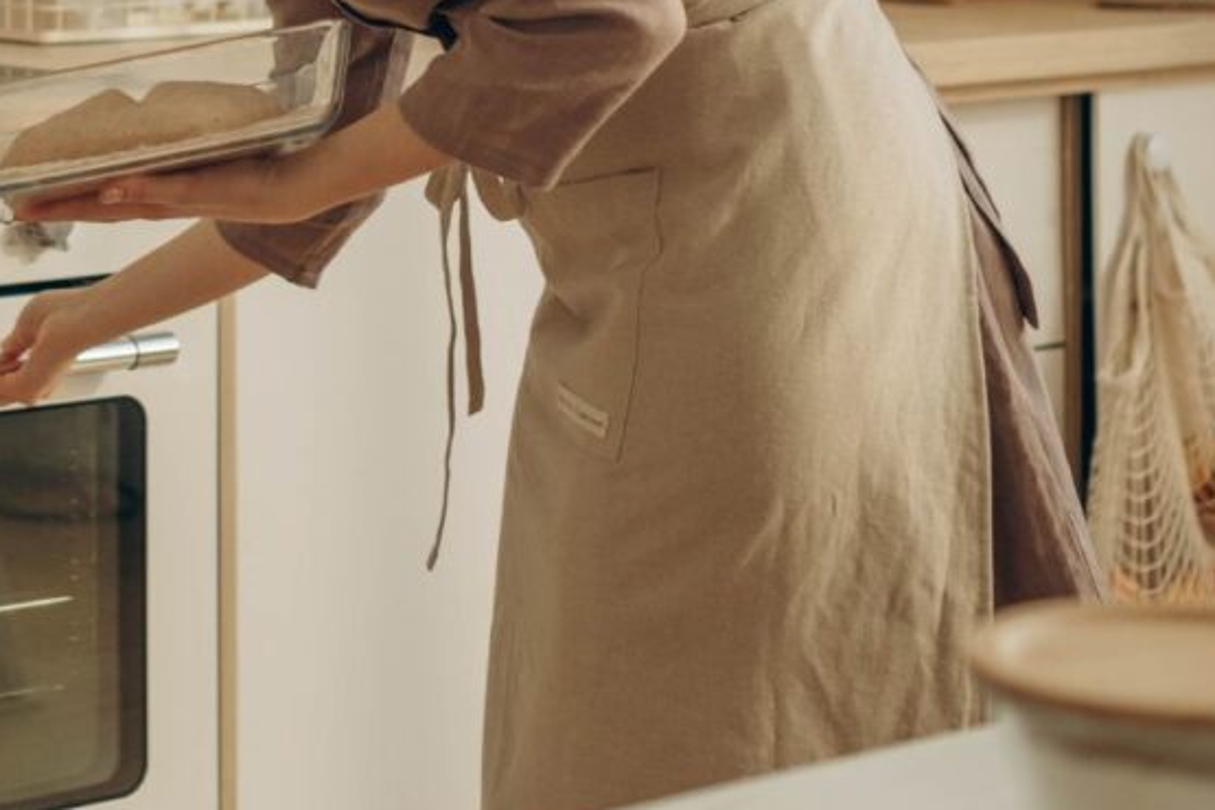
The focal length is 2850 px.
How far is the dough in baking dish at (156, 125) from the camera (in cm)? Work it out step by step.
Edges: (5, 149), (276, 98)
Actual size ≈ 15.5 cm
Size in the image = √((276 − 5)² + (149 − 98)²) = 276 px
Distance from the camera = focal length × actual size ÷ size in the image = 2850 × 15.5 ÷ 276 = 160.1 cm
